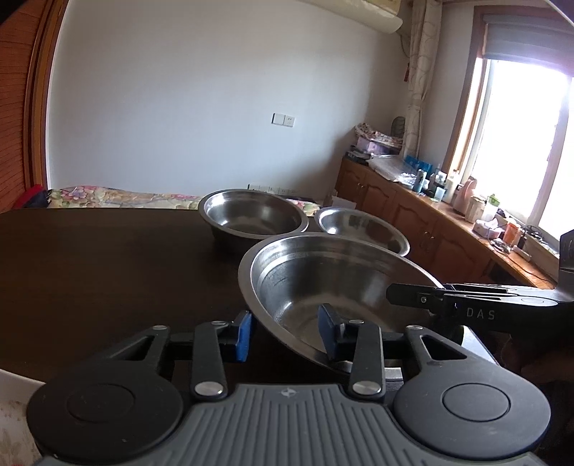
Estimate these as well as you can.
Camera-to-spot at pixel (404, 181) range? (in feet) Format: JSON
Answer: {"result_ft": 5.0}
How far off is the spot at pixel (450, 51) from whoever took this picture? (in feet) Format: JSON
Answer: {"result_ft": 4.2}
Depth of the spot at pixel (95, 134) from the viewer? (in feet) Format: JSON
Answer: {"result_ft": 4.8}
